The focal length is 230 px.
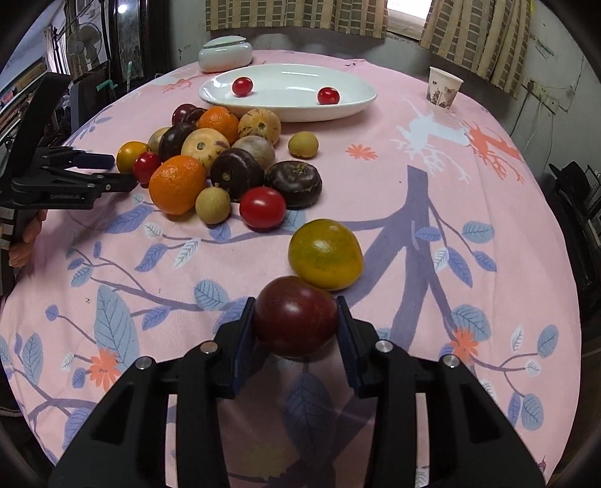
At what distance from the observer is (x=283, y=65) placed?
34.0 cm

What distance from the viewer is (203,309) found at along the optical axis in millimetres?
125

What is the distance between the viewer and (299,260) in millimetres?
119

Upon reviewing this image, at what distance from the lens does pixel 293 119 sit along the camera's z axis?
0.220 meters

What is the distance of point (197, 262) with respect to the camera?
14.2cm

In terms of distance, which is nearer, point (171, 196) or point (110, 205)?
point (171, 196)

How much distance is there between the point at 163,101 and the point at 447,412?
0.501 meters

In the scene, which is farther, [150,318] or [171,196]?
[171,196]

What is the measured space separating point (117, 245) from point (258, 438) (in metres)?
0.170

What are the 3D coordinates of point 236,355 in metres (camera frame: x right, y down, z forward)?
(-0.021, 0.039, 0.073)

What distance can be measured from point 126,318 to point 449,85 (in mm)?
549

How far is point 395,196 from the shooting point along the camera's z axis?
0.609 ft

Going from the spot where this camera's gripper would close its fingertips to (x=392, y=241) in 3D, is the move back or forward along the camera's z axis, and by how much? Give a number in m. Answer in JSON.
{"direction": "forward", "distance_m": 0.030}

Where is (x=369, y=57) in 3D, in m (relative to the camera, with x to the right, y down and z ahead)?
(0.332, -0.861, 0.762)

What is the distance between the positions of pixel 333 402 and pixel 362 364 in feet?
0.165

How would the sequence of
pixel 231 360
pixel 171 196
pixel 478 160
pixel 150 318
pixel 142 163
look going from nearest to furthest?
pixel 231 360, pixel 150 318, pixel 171 196, pixel 142 163, pixel 478 160

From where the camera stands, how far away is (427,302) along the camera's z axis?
13.1cm

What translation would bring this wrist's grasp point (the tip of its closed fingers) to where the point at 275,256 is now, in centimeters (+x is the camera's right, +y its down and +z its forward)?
(-1.5, -2.9, 1.9)

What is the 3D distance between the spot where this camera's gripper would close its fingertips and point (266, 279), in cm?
2.7

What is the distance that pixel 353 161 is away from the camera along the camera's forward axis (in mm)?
210

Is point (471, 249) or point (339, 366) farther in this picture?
point (471, 249)

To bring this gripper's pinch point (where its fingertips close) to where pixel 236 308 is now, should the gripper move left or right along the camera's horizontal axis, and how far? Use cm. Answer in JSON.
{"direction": "left", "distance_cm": 3.7}

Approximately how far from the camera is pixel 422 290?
0.447 ft

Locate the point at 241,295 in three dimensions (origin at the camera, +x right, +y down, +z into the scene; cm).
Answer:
(-3.3, 3.0, 13.2)

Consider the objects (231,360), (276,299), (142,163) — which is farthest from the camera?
(142,163)

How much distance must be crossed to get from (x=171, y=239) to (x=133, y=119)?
30.6 cm

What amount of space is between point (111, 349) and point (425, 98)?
23.33 inches
